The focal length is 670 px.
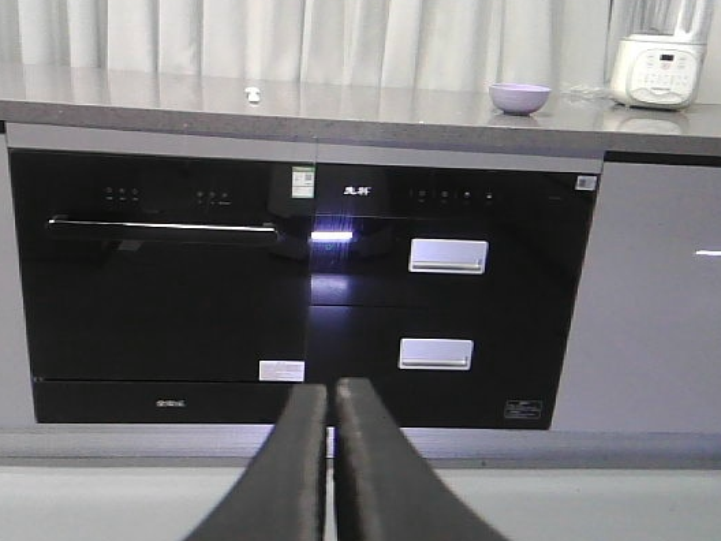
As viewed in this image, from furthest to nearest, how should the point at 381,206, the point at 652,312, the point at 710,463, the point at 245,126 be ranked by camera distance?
1. the point at 710,463
2. the point at 652,312
3. the point at 381,206
4. the point at 245,126

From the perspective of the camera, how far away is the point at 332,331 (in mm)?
1489

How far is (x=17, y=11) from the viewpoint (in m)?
1.794

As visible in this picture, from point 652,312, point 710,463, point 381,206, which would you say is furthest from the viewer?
point 710,463

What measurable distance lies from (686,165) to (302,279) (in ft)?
2.673

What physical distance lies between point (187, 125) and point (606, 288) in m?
0.950

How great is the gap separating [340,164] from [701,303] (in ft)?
2.834

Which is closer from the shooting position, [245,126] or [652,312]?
[245,126]

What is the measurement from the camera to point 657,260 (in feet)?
4.933

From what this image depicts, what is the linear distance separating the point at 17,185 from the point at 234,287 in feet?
1.516

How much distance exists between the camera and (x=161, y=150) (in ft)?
4.247

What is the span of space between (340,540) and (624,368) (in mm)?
1623

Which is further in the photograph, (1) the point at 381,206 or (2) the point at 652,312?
(2) the point at 652,312

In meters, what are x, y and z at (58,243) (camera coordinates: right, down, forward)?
(-0.601, -0.053, 1.332)

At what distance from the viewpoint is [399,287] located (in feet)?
4.814

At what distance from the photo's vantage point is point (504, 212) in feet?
4.686

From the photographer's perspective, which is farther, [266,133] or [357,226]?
[357,226]

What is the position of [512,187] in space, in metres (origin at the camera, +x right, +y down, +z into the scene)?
(0.310, -0.169, 1.409)

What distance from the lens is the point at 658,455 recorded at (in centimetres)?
172.1

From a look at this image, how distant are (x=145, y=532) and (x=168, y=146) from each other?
0.763 m

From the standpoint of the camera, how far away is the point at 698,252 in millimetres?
1505

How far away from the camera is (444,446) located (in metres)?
1.647

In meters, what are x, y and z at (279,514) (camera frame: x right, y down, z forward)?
(-0.009, 0.027, 0.077)
